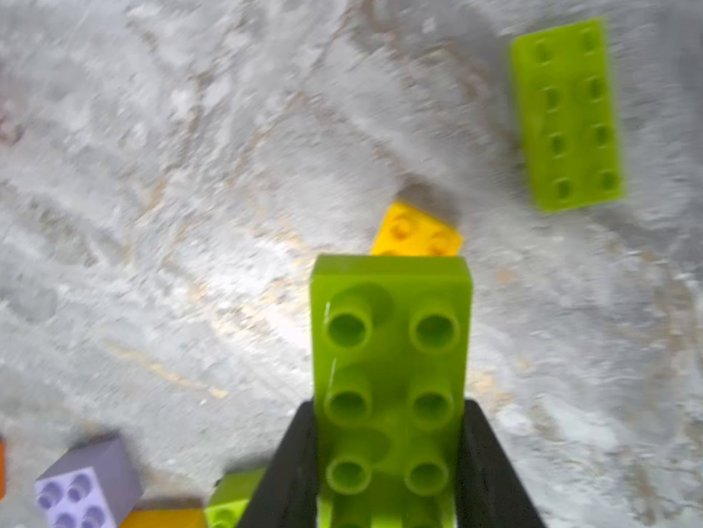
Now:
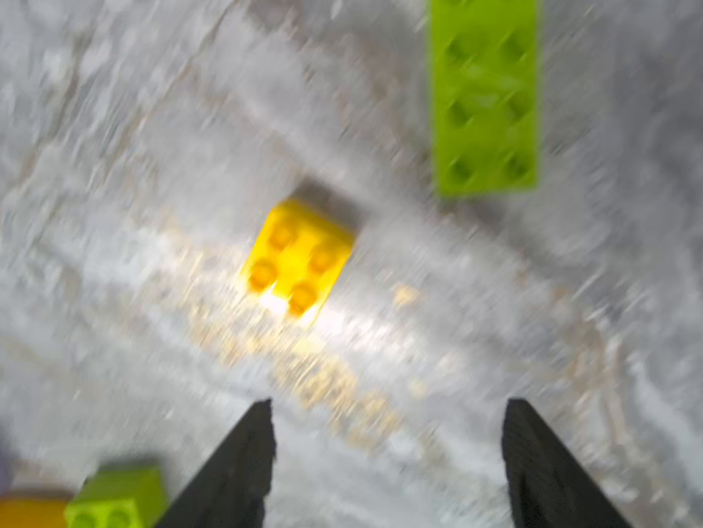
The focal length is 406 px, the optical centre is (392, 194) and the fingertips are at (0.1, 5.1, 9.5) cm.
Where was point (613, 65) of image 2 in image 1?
[677, 50]
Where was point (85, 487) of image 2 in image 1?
[217, 489]
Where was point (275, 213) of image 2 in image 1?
[392, 211]
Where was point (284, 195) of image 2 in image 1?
[390, 195]
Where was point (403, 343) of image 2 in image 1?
[507, 321]
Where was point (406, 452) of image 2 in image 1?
[516, 425]
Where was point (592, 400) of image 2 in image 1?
[688, 358]
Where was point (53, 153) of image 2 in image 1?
[180, 179]
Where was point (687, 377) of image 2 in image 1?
out of view
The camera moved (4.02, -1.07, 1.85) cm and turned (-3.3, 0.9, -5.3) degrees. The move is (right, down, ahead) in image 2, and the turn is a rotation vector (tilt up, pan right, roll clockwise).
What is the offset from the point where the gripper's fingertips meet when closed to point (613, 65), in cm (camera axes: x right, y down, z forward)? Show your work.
Same point in image 1: (677, 50)
Lens distortion: small
Without the rotation = (677, 50) rotated by (3.3, -0.9, 5.3) degrees = (686, 52)
Parallax in x = 686 - 613 = 73 px
Pixels from centre = 686 - 392 = 294 px
Depth = (focal length * move right - pixels from centre * move ahead) / parallax = (406 * 4.02 - 294 * 1.85) / 73 = (1632.12 - 543.9) / 73 = 1088.22 / 73 = 14.9 cm
Right of the camera ≈ 8.1 cm
Down from the camera ≈ -4.4 cm
Offset = (right, down, depth) - fingertips = (8.1, -4.4, 14.9) - (0.1, 5.1, 9.5) = (8.0, -9.5, 5.4) cm
Between the fingers? no
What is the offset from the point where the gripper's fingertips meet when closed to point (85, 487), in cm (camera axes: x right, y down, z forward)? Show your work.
Same point in image 1: (217, 489)
Lens distortion: small
Without the rotation = (217, 489) rotated by (3.3, -0.9, 5.3) degrees = (191, 440)
Parallax in x = 191 - 85 = 106 px
Pixels from centre = 191 - 392 = -201 px
Depth = (focal length * move right - pixels from centre * move ahead) / parallax = (406 * 4.02 - (-201) * 1.85) / 106 = (1632.12 - (-371.85)) / 106 = 2003.97 / 106 = 18.9 cm
Right of the camera ≈ -14.3 cm
Down from the camera ≈ 12.7 cm
Offset = (right, down, depth) - fingertips = (-14.3, 12.7, 18.9) - (0.1, 5.1, 9.5) = (-14.4, 7.6, 9.4) cm
Between the fingers? no
